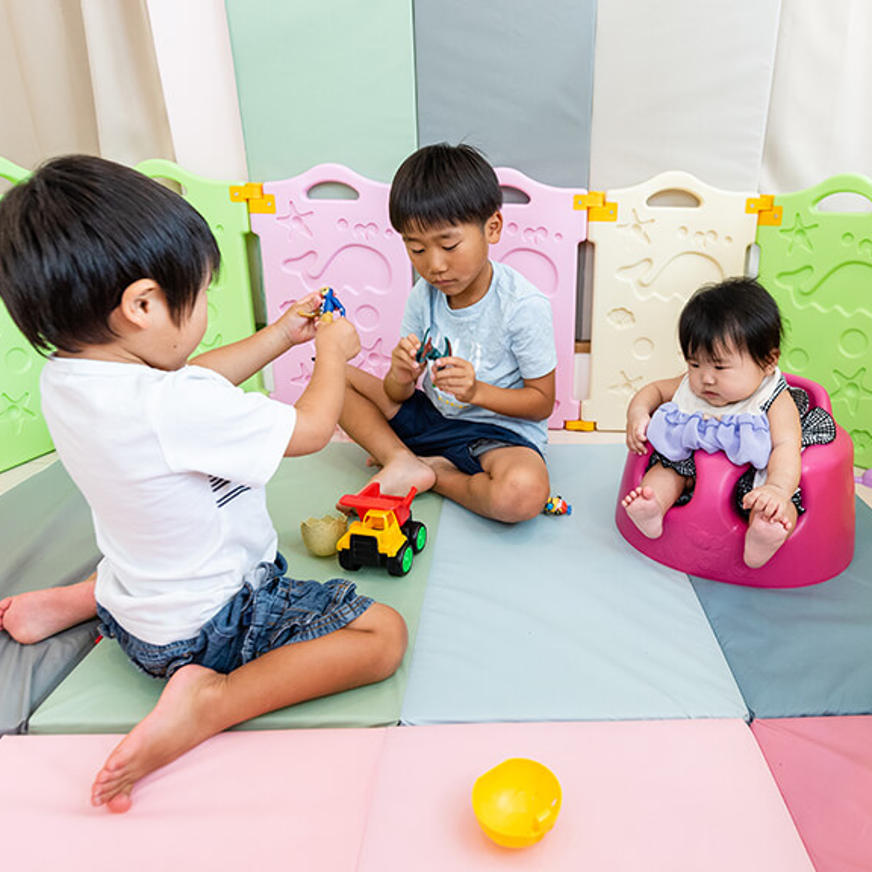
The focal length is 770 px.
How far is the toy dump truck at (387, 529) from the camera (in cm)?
131.5
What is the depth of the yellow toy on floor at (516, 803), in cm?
81.7
